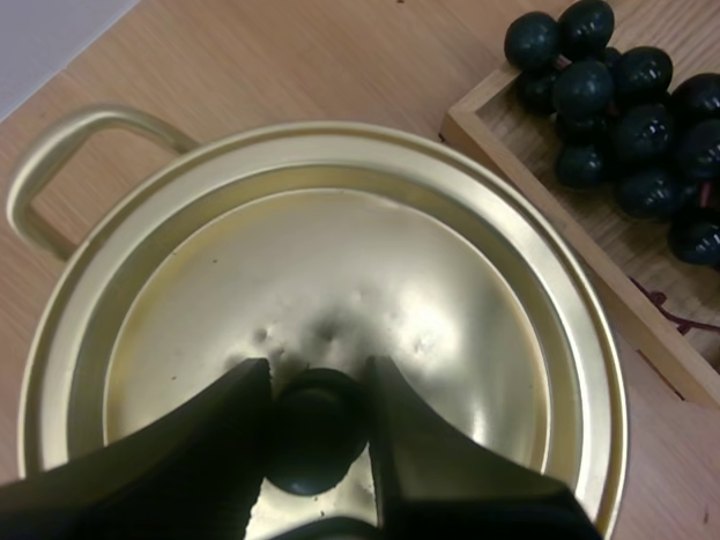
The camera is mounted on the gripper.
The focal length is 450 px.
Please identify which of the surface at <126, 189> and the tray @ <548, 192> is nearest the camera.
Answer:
Closer: the tray @ <548, 192>
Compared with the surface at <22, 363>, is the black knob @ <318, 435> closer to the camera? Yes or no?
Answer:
yes
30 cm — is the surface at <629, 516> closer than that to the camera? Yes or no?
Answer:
yes
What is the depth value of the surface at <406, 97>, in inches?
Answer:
8.2 in from the camera.
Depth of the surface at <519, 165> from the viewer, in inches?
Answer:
Looks like 7.1 in.
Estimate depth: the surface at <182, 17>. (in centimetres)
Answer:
Its depth is about 22.0 cm.
